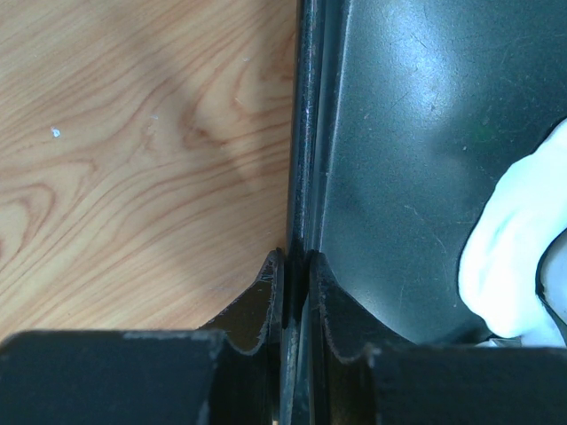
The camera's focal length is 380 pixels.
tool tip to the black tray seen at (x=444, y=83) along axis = 0.034m
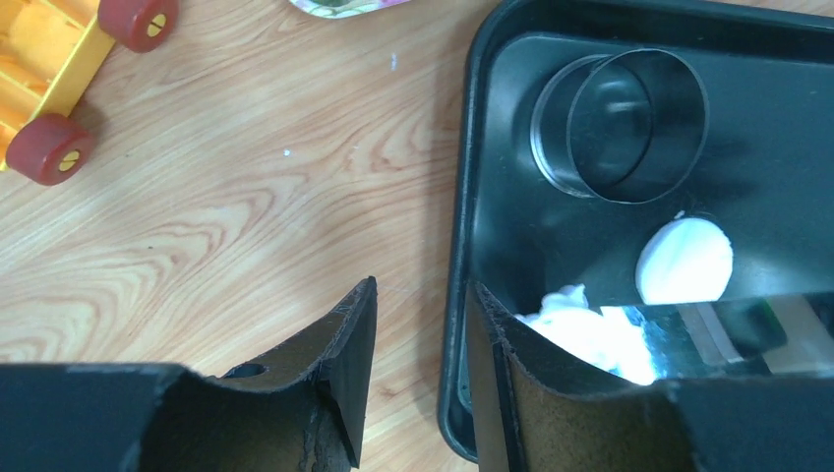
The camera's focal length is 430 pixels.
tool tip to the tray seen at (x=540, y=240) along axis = 0.064m
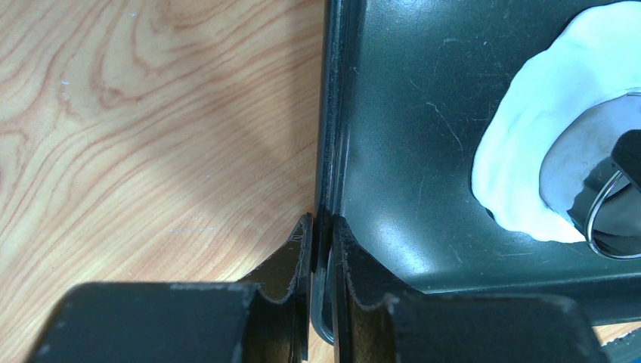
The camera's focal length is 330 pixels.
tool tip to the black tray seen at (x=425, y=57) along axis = 0.036m
